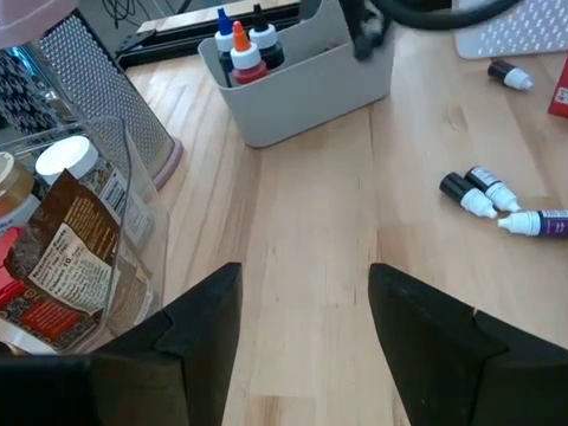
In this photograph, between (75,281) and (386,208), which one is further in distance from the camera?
(386,208)

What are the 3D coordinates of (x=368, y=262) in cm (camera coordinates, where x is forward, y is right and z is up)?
(29.8, 6.5, -3.8)

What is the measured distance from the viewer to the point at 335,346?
0.855ft

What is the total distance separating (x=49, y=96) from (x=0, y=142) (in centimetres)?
257.6

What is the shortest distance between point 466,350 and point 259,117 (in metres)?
0.344

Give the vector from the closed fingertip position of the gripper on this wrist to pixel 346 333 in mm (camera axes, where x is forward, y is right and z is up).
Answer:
(155, 36, -63)

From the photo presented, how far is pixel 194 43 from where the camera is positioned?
60.0 centimetres

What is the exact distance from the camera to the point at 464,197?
0.302 m

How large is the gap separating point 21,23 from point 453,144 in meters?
0.371

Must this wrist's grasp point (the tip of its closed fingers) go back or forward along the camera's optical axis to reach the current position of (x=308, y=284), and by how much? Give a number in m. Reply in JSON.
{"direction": "forward", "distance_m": 0.187}

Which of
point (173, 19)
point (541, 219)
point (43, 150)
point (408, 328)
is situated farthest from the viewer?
point (173, 19)

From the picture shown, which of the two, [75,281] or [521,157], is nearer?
[75,281]

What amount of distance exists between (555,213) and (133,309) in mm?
315

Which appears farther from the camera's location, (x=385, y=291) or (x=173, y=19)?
(x=173, y=19)

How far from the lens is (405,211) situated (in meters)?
0.322

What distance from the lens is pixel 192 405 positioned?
0.209ft

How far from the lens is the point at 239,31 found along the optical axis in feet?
1.154

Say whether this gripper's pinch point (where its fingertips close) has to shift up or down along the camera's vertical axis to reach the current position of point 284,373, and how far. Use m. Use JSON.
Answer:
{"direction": "down", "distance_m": 0.088}

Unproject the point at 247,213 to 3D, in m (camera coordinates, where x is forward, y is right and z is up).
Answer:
(0.359, -0.034, -0.001)

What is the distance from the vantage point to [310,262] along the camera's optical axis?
309mm

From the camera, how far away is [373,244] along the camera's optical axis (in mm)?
307

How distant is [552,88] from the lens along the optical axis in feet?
1.254

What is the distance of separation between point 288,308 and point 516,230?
0.572 feet

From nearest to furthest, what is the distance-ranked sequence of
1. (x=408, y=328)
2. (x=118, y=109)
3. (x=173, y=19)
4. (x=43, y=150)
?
(x=408, y=328), (x=43, y=150), (x=118, y=109), (x=173, y=19)

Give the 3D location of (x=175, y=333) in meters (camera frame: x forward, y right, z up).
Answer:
(0.065, -0.019, -0.021)

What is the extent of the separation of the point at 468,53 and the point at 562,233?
0.255m

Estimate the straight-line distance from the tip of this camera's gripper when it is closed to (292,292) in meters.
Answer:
0.189
